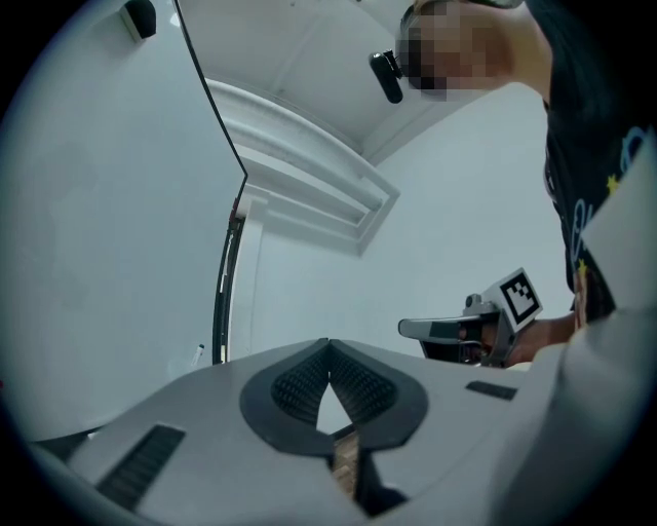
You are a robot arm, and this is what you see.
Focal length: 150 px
which of the spot at (x=404, y=147) and the spot at (x=211, y=314) does the camera see from farther away
The spot at (x=404, y=147)
At which pixel can you see the tiny marker, and how far away, in metres?
(x=199, y=352), 0.315 metres
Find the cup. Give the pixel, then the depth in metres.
Cup not found
